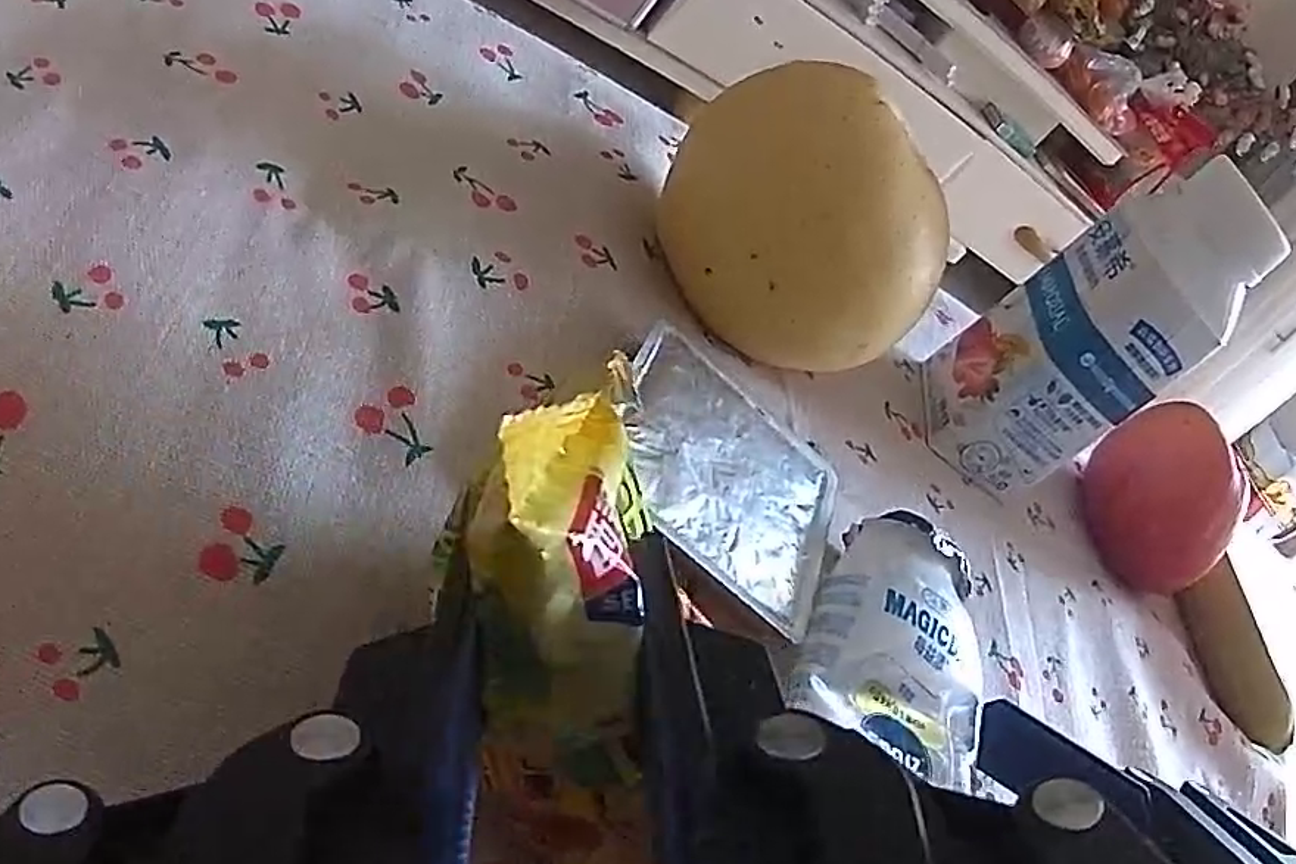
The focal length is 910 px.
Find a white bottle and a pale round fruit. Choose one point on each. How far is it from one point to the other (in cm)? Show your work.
White bottle: at (1142, 296), depth ≈ 22.9 cm
Pale round fruit: at (806, 217), depth ≈ 21.0 cm
Difference across the image ≈ 11.6 cm
Depth difference = 22.9 - 21.0 = 1.9 cm
Total distance = sqrt(difference across the image^2 + depth difference^2) = sqrt(11.6^2 + 1.9^2) = 11.8 cm
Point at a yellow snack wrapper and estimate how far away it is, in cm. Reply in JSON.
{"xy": [553, 515], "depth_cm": 10.7}
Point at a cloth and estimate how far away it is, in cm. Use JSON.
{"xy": [12, 336], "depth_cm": 13.2}
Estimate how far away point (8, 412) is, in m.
0.124
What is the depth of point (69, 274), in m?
0.146
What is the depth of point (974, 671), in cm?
18.7
